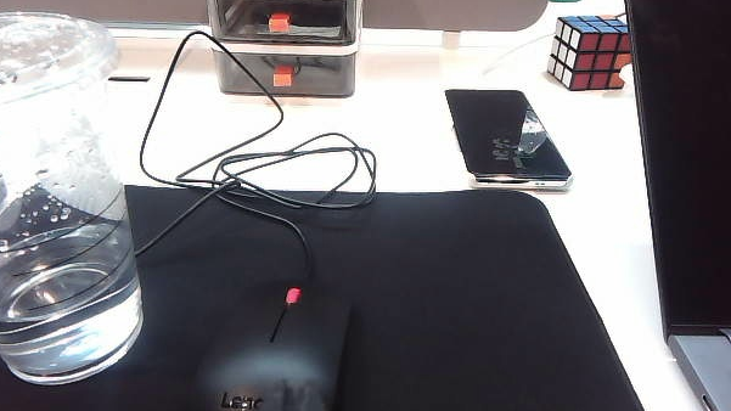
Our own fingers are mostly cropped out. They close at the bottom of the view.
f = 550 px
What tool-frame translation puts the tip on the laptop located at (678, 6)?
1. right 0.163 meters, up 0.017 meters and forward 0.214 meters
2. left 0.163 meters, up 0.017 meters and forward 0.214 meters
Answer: 1
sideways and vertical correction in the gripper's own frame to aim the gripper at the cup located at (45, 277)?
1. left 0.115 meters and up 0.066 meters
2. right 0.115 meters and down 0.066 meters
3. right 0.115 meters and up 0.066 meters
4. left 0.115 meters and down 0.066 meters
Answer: 4
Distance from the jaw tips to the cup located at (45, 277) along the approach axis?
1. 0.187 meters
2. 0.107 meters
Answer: 2
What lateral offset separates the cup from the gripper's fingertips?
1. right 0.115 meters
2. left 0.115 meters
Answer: 2
